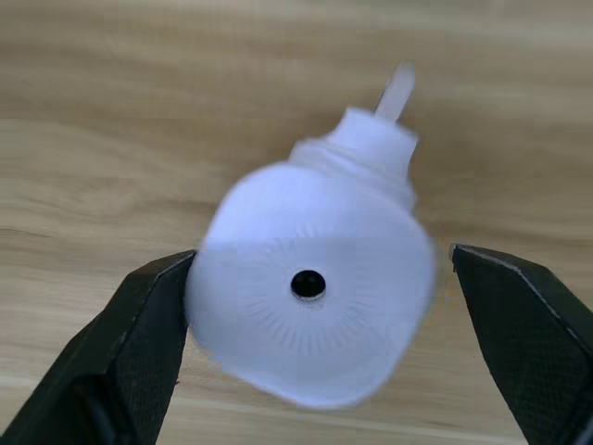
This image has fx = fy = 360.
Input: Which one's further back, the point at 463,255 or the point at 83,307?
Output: The point at 83,307 is the more distant one.
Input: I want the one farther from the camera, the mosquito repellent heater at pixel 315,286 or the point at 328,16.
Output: The point at 328,16 is further away.
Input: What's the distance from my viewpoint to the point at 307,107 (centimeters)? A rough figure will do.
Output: The point at 307,107 sits about 11cm away.
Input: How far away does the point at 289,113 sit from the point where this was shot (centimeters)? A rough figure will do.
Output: Estimated at 12cm.
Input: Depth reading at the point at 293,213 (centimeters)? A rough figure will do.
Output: Maybe 8cm.
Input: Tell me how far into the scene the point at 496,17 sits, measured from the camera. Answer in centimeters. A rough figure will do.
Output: Roughly 11cm.
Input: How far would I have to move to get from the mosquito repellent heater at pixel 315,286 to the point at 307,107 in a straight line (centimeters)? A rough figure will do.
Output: Around 6cm.
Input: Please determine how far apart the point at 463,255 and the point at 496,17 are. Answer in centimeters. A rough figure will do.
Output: It comes to 7cm.
